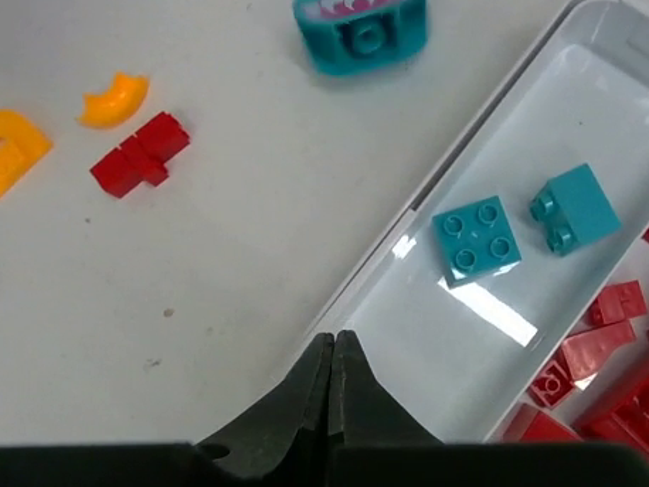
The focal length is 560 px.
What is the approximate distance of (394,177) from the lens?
0.28 m

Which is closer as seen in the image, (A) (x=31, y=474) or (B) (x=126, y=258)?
(A) (x=31, y=474)

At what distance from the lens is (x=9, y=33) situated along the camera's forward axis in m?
0.34

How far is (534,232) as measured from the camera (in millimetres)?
261

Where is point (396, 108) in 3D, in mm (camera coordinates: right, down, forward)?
(37, -70, 291)

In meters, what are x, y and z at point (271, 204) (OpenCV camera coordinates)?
(-0.027, -0.020, 0.295)

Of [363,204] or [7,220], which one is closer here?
[363,204]

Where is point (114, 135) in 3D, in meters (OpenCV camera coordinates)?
(-0.116, -0.060, 0.320)

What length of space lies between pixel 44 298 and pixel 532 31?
0.29 metres

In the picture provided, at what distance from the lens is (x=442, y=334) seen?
261 mm

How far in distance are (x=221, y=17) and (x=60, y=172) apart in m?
0.12

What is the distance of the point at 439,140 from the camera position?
0.28 meters

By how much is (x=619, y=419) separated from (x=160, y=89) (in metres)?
0.28

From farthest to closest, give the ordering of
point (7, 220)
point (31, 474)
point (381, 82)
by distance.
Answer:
point (7, 220)
point (381, 82)
point (31, 474)

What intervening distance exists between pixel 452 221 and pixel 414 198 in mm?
24

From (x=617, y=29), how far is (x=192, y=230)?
22.8 cm

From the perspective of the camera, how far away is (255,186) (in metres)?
0.30

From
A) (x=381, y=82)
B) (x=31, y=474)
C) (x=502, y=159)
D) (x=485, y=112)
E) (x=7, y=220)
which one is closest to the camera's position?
(x=31, y=474)

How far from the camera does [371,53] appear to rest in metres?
0.27

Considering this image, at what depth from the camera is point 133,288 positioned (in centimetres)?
30.1

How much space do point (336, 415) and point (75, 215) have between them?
0.27 m

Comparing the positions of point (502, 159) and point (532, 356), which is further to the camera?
point (502, 159)

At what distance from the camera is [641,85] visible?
0.870ft
